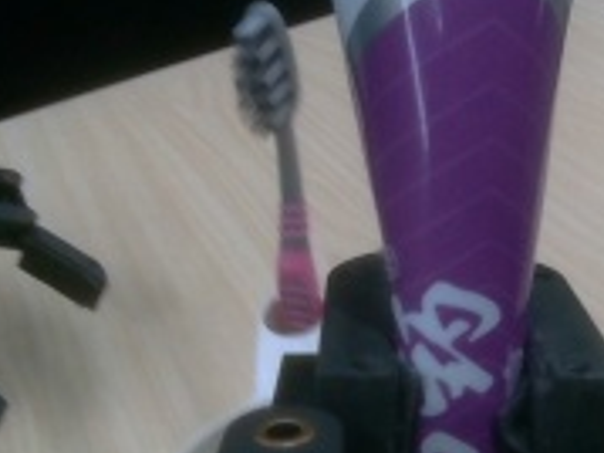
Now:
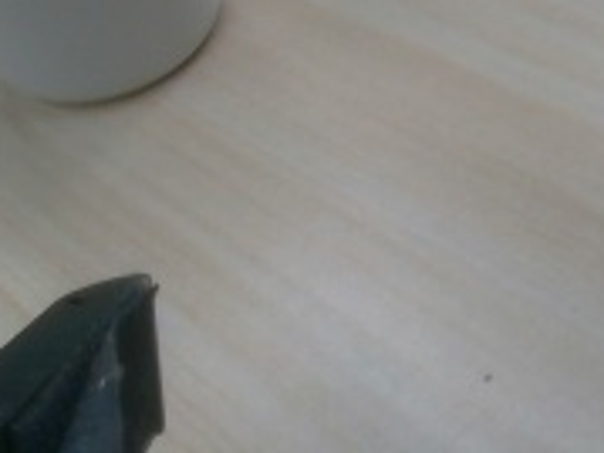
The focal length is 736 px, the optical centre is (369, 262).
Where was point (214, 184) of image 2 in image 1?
out of view
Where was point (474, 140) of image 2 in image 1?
out of view
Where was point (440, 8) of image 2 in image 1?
out of view
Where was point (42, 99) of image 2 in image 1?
out of view
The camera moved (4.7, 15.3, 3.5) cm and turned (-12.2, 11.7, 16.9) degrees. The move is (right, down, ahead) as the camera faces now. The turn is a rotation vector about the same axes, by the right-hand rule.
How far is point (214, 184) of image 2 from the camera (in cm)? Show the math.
Match in image 1: out of view, so can't triangulate
Depth by eye ≈ 18.4 cm
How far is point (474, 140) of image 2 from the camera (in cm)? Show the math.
Match in image 1: out of view, so can't triangulate
Depth by eye ≈ 18.1 cm
